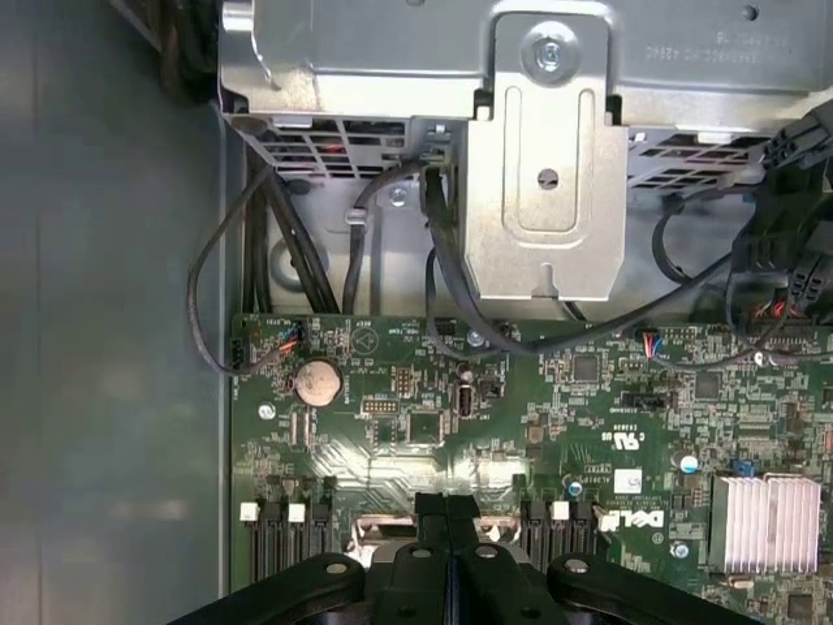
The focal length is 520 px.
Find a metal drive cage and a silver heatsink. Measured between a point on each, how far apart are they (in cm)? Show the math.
Metal drive cage: at (547, 156), depth ≈ 15.3 cm
Silver heatsink: at (765, 521), depth ≈ 23.6 cm
Gap across the image ≈ 18.8 cm
Depth gap = 23.6 - 15.3 = 8.3 cm
Distance = √(gap across the image² + depth gap²) = √(18.8² + 8.3²) = 20.6 cm
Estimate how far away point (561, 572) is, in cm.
10.4
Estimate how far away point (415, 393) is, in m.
0.239
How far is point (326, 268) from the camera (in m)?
0.251
